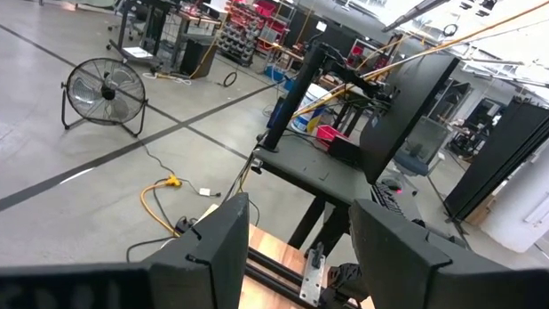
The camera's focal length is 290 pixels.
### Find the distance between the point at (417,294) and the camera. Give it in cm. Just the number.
6.5

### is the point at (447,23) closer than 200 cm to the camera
no

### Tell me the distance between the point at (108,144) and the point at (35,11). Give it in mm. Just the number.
3525

